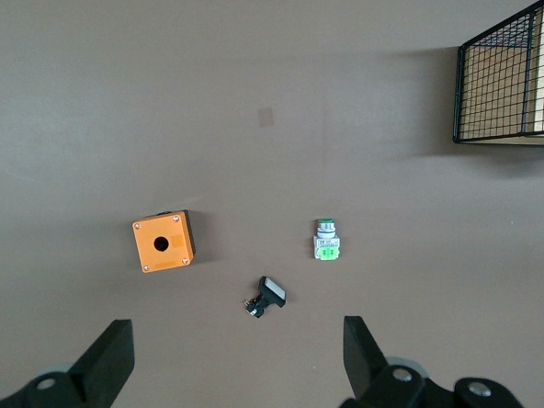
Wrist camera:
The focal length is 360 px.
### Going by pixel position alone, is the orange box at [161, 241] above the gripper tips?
Yes.

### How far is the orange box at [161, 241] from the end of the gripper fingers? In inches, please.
Roughly 15.2 in.

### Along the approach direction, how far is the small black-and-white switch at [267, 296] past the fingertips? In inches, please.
15.3 in ahead.

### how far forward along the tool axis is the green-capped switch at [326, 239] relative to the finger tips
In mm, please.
The green-capped switch at [326, 239]: 399 mm.

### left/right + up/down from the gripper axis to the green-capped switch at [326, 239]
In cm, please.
To center the green-capped switch at [326, 239] on the tool axis, the gripper moves 11.1 cm right and 4.9 cm down.

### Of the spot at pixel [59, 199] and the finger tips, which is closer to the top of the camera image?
The spot at pixel [59, 199] is closer to the top edge than the finger tips.

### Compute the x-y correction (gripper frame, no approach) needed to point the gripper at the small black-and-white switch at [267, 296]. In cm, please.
Move the gripper 1.7 cm right and 13.9 cm down.

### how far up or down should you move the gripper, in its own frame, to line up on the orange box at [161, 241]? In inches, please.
For the arm to point straight at the orange box at [161, 241], its up/down shift in the end effector's frame is 1.7 in down.

